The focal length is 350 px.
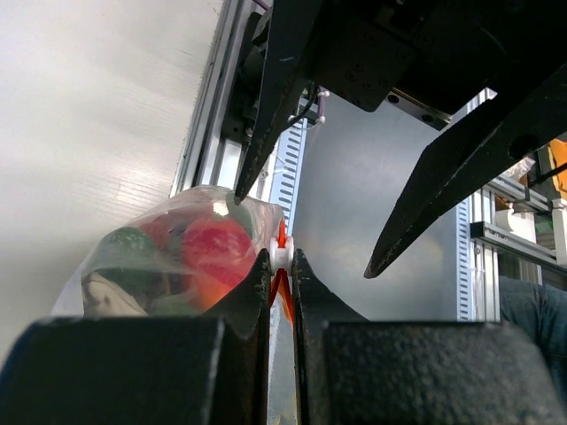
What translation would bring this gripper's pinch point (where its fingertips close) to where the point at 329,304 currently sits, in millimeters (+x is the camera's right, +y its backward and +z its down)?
(13, 60, 5)

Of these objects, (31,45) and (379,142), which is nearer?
(31,45)

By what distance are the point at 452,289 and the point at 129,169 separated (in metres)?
0.525

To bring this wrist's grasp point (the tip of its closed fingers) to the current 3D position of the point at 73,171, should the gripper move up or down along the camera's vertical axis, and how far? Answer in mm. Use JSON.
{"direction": "up", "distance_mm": 61}

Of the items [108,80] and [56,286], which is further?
[108,80]

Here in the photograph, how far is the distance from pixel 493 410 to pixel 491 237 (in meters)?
0.700

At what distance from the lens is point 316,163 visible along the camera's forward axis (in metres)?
0.488

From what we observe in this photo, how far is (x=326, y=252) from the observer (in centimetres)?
46.6

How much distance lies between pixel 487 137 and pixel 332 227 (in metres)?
0.363

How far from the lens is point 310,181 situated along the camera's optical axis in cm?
47.7

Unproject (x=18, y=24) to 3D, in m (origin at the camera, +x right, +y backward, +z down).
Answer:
(-0.265, -0.339, -0.188)

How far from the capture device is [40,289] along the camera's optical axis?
304 millimetres

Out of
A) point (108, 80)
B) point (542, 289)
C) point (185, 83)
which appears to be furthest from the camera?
point (542, 289)

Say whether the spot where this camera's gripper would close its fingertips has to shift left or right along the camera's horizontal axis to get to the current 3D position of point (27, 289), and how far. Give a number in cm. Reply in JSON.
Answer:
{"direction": "left", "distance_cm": 22.5}

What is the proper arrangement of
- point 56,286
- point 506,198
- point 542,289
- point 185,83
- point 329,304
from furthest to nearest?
1. point 542,289
2. point 506,198
3. point 185,83
4. point 56,286
5. point 329,304

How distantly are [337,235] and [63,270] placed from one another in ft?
1.061

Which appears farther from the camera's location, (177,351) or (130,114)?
(130,114)

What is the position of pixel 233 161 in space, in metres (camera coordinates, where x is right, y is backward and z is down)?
(-0.066, -0.426, -0.066)

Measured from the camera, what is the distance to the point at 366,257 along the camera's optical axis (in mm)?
500

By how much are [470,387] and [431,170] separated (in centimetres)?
12.9

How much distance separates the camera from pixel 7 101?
1.053 feet

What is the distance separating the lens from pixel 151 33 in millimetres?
408

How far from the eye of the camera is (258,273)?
4.58 inches

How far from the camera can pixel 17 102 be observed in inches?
12.79

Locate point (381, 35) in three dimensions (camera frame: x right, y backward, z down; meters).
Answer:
(0.034, -0.121, -0.063)

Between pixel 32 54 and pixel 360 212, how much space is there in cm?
42.8

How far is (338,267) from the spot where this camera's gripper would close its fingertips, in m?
0.334
